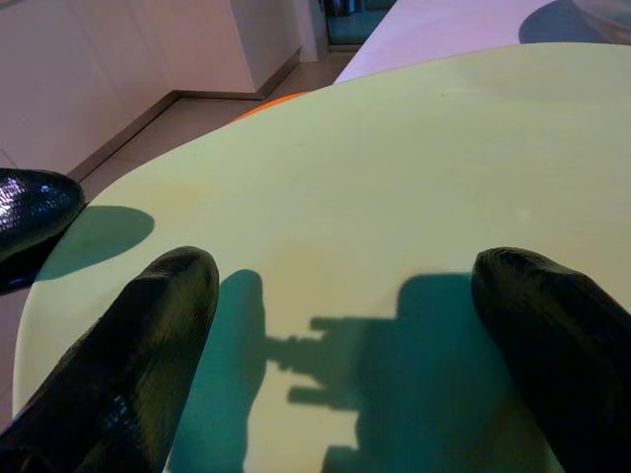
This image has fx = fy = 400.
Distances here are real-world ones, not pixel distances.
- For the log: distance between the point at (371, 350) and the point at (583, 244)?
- 6.5 centimetres
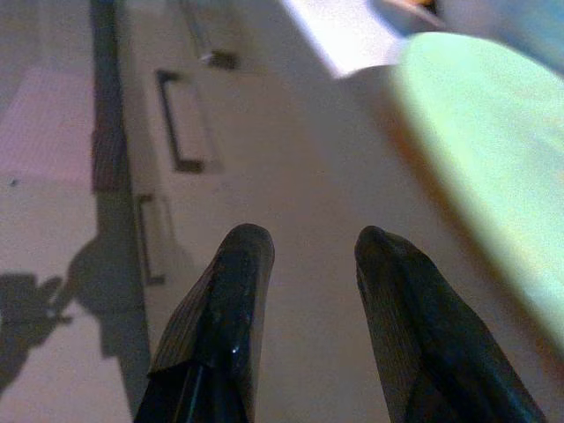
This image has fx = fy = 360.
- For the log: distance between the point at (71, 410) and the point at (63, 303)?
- 20.8 centimetres
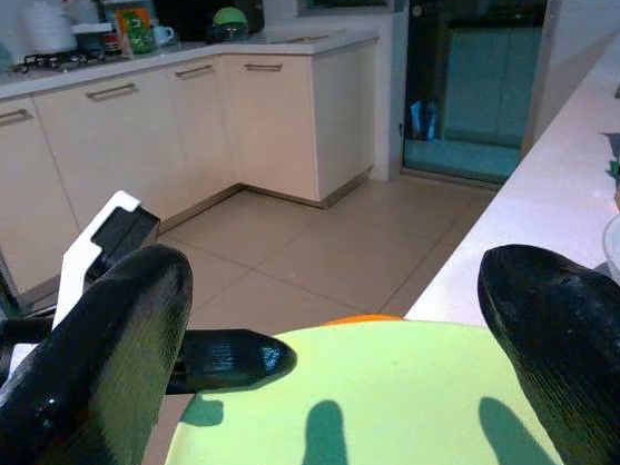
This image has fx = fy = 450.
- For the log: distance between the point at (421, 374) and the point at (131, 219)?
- 15.6 centimetres
